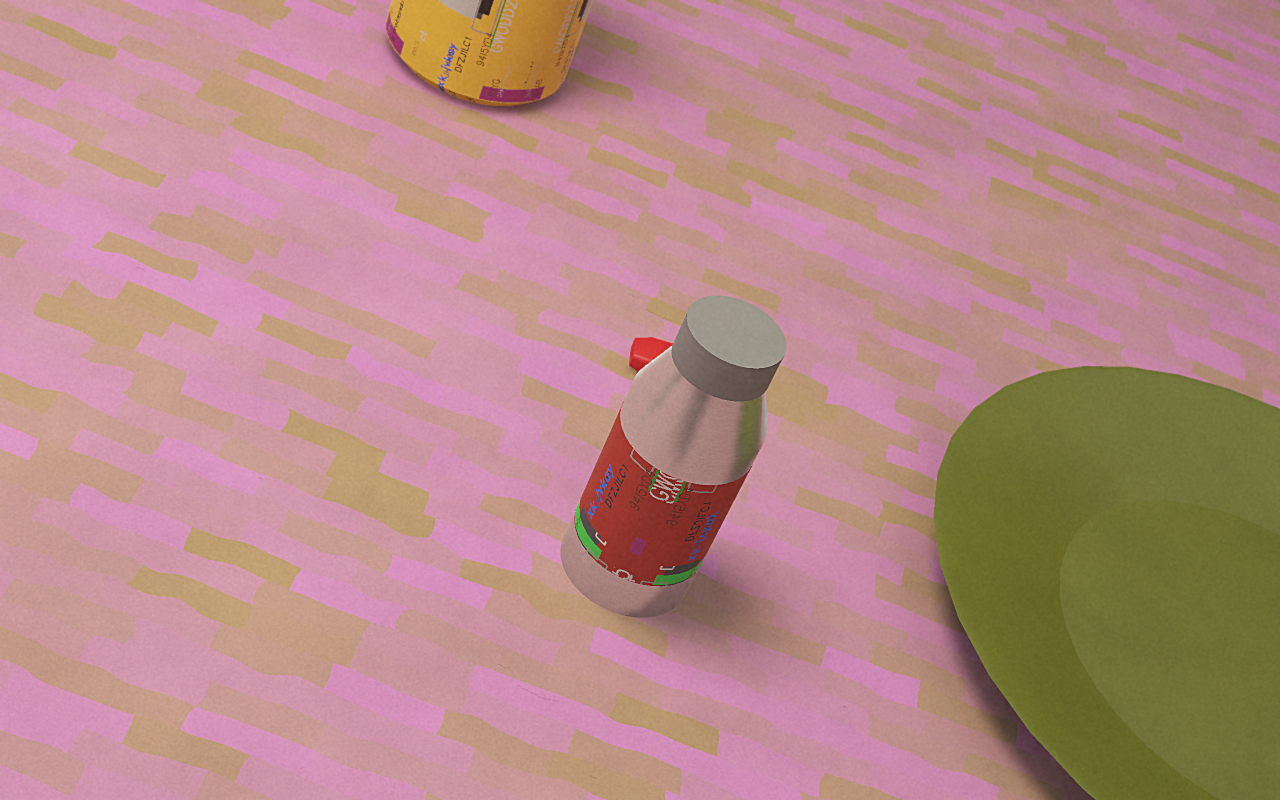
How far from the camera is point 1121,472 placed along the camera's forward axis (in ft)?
2.362

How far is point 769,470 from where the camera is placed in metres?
0.668

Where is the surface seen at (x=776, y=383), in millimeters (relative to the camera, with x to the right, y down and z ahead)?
(49, -6, 704)

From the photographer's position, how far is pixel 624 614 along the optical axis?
0.596m

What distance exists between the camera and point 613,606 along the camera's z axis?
59.4 centimetres

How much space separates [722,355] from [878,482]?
16.2 centimetres

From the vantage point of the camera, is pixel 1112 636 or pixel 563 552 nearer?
pixel 563 552

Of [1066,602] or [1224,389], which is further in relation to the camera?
[1224,389]

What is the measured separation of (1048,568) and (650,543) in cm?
16.7

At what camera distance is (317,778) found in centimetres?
51.7

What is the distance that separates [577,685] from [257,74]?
29.5 cm

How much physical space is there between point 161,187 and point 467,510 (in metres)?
0.168

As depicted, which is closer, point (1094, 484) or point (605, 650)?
point (605, 650)

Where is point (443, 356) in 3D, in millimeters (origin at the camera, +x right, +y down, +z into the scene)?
(-66, -15, 655)

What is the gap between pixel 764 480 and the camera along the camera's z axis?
663 mm

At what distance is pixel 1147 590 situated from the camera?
0.681 m

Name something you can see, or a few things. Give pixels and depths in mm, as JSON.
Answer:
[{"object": "bottle", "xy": [674, 460], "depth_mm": 554}]

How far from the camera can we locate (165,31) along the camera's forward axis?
2.421 ft
